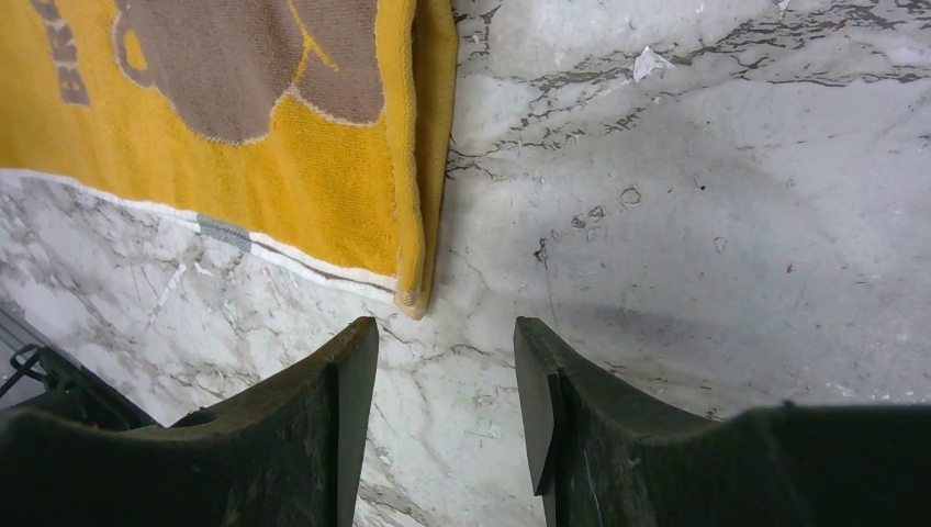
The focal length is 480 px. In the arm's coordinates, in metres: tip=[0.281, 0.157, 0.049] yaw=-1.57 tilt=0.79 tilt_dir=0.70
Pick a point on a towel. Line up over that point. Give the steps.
Towel: pixel (247, 115)
Spot straight below the gripper: (504, 290)
Gap right in the image ~ -0.129 m
Gap up in the image ~ 0.064 m
Image right, in the arm's axes = (cos(yaw), sin(yaw)) = (cos(-1.57), sin(-1.57)) = (0.001, -1.000)
Image up, in the arm's axes = (-sin(yaw), cos(yaw)) = (1.000, 0.001)
Move = gap right * image right + gap up * image up = -0.129 * (0.001, -1.000) + 0.064 * (1.000, 0.001) = (0.064, 0.129) m
Target = tip + move = (0.281, 0.157) + (0.064, 0.129) = (0.345, 0.286) m
Length of the move = sqrt(0.064**2 + 0.129**2) = 0.144 m
Already lined up (within 0.02 m)? 0.144 >= 0.02, so no
